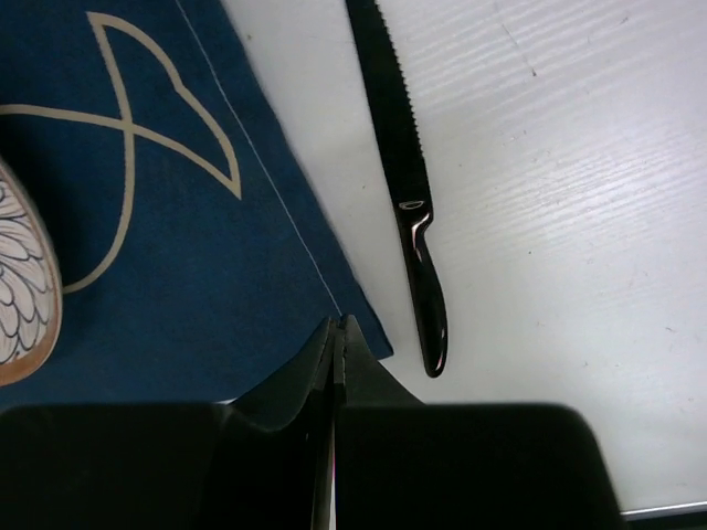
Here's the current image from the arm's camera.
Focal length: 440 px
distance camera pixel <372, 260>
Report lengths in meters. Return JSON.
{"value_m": 0.236}
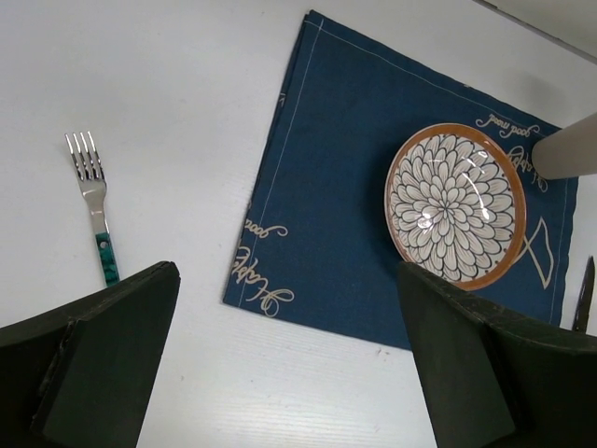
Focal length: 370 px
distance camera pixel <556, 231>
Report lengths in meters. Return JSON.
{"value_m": 0.522}
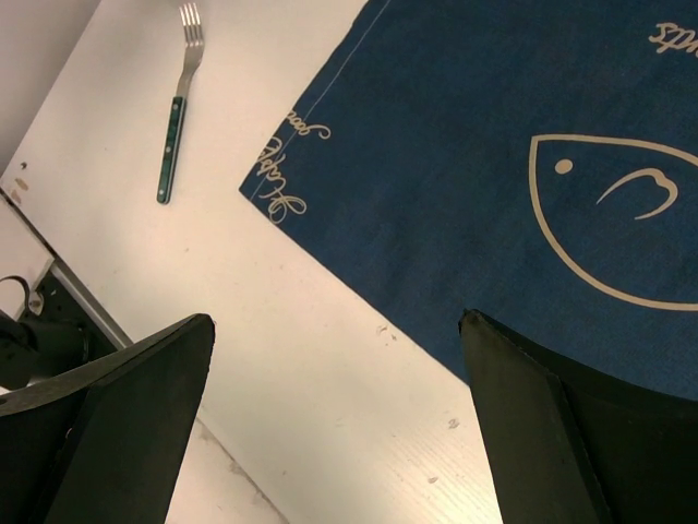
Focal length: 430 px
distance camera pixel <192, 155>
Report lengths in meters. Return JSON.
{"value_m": 0.449}
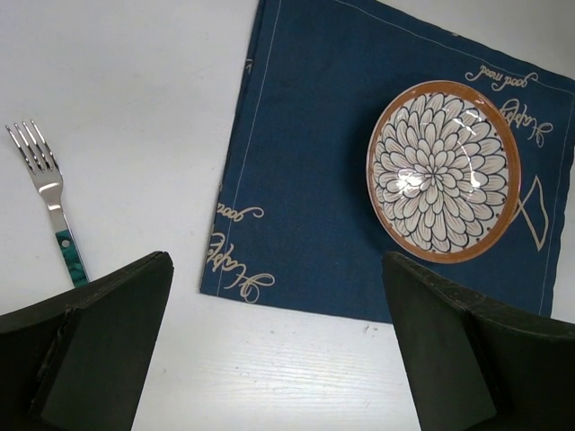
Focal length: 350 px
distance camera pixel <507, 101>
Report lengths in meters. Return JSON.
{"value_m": 0.457}
